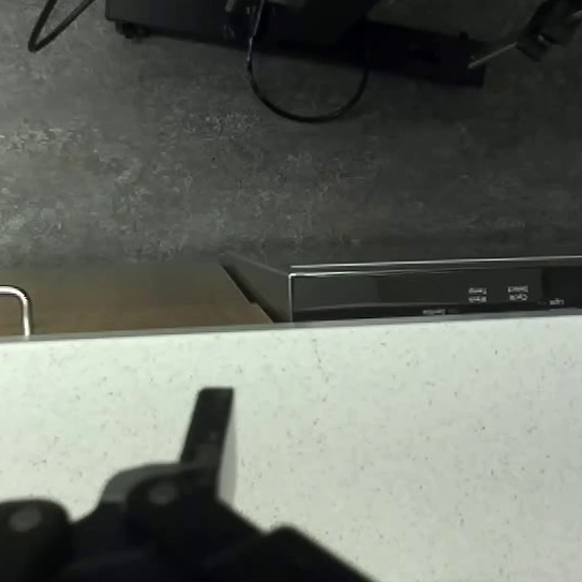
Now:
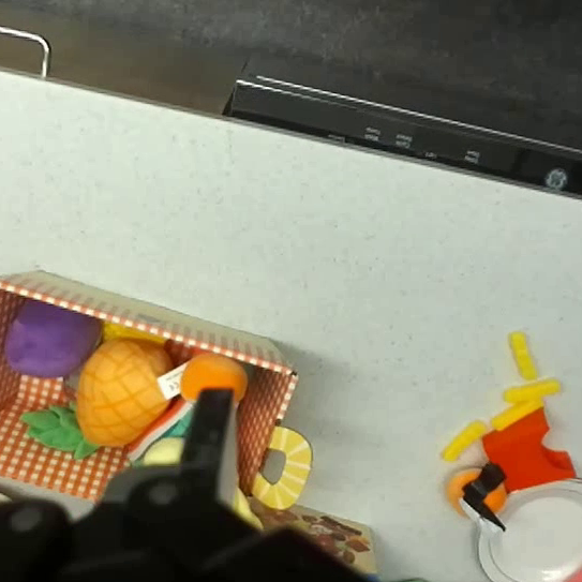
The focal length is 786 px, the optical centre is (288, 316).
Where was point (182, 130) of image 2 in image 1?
[249, 356]
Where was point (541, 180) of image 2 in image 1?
out of view
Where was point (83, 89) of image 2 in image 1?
[100, 338]
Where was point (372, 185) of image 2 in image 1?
[518, 361]
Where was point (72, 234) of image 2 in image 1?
hidden
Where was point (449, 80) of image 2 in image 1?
[431, 229]
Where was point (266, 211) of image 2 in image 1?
[386, 434]
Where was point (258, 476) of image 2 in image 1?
out of view
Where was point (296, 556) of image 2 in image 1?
on the gripper
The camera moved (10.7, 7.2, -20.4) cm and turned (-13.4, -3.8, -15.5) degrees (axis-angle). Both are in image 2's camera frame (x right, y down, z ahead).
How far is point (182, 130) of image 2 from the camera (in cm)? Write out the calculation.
Match in image 1: (249, 356)
Lens distortion: small
With the camera's turn undone = (249, 356) rotated by (13.4, 3.8, 15.5) degrees = (316, 168)
Parallax in x = 316 - 182 = 134 px
Pixels from centre = 316 - 288 = 28 px
Depth = (focal length * move right - pixels from centre * move ahead) / parallax = (786 * 10.7 - 28 * (-20.4)) / 134 = (8410.2 - (-571.2)) / 134 = 8981.4 / 134 = 67.0 cm
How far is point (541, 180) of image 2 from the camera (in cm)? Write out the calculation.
Match in image 1: out of view, so can't triangulate
Depth by eye ≈ 75.3 cm
